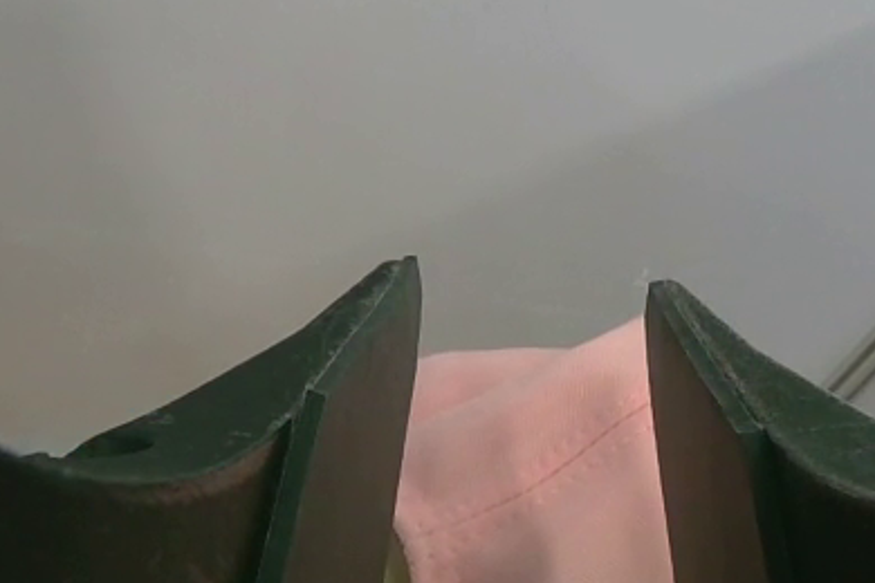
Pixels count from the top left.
Input: Hey, is the pink hat at pixel <532, 534> within 9.8 cm of your fingertips right now?
Output: Yes
